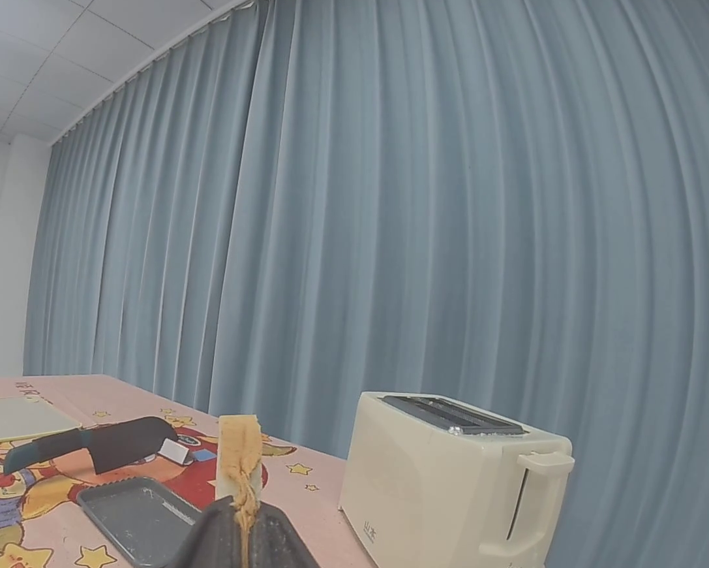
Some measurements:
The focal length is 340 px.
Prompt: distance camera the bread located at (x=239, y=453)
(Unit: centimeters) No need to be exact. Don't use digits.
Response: Nine centimetres.

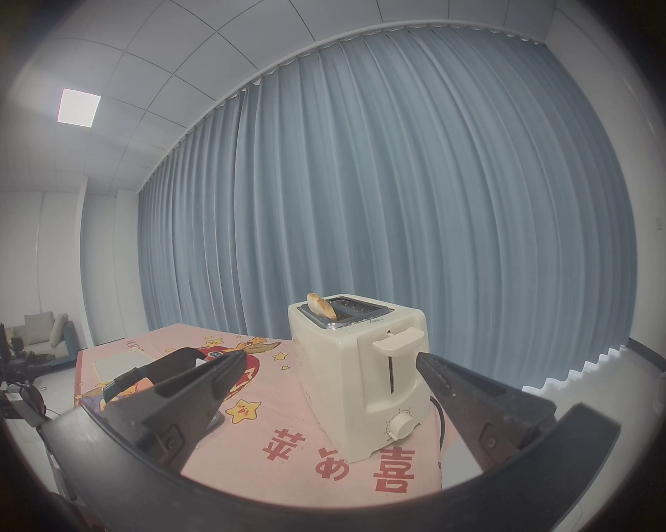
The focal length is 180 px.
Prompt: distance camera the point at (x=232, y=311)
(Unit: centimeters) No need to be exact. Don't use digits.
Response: One hundred twenty-nine centimetres.

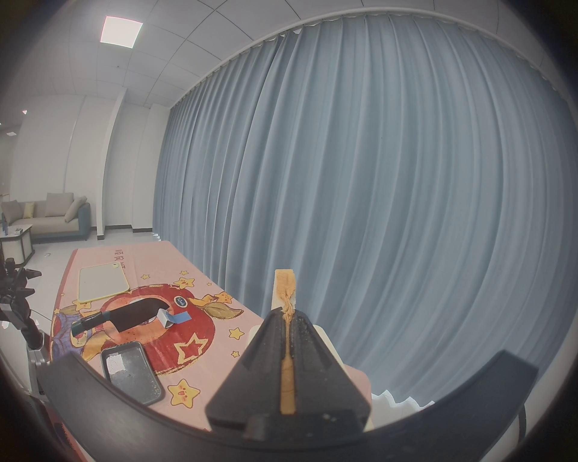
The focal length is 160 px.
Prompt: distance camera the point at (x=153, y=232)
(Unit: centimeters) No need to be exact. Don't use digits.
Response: Two hundred seventy-four centimetres.

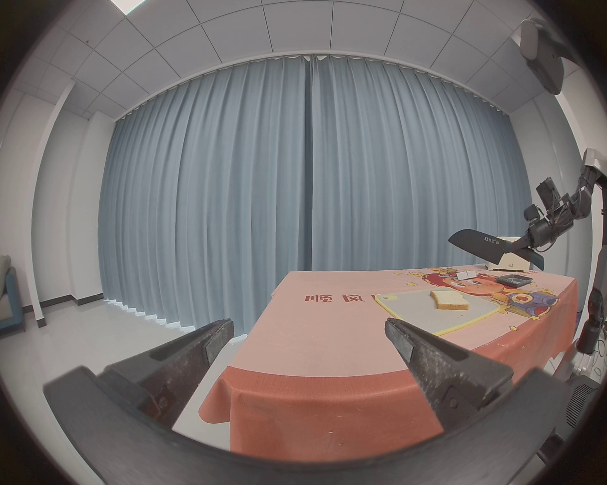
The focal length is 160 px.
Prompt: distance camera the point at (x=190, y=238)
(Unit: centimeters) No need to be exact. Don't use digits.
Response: One hundred twenty-three centimetres.

